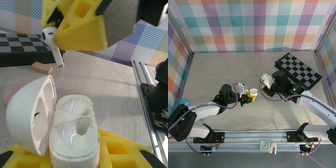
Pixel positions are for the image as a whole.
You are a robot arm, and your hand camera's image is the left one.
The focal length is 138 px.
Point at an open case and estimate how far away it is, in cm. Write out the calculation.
Position in the image: (75, 140)
Opposite edges: (14, 95), (99, 151)
Span in pixels = sqrt((99 - 14)**2 + (151 - 95)**2) = 102 px
Physical span ~ 4.2 cm
Depth = focal length * physical span / span in pixels = 138 * 4.2 / 102 = 5.7 cm
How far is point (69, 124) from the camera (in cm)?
6.3
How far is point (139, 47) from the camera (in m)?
0.637
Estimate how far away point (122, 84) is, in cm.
47.4
